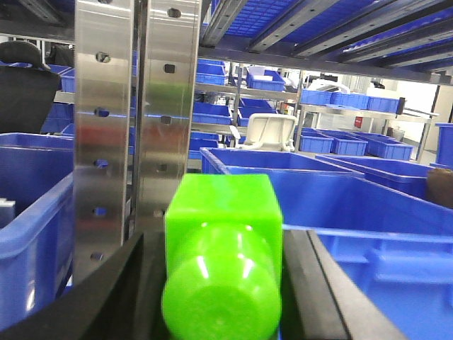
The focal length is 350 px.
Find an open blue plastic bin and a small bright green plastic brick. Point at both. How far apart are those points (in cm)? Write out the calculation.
Open blue plastic bin: pixel (368, 205), depth ~ 71.7 cm
Small bright green plastic brick: pixel (223, 241), depth ~ 8.8 cm
Difference across the image ~ 31.6 cm
Depth difference = 71.7 - 8.8 = 62.9 cm
Distance = sqrt(difference across the image**2 + depth difference**2) = sqrt(31.6**2 + 62.9**2) = 70.4 cm
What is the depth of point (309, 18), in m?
0.73
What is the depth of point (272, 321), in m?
0.08
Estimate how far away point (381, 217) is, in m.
0.67
